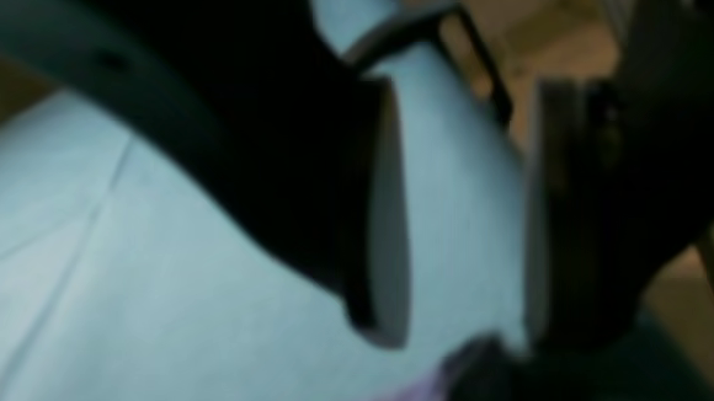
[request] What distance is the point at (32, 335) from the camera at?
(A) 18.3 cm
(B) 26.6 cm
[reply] B
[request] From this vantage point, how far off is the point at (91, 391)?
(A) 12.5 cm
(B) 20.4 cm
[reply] B
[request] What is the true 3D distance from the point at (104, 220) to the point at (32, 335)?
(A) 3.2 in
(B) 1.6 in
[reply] A
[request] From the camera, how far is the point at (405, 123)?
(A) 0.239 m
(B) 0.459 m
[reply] A
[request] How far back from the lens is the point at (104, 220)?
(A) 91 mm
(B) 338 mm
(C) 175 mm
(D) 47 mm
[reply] B
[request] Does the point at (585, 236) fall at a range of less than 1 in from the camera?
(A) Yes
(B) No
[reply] B
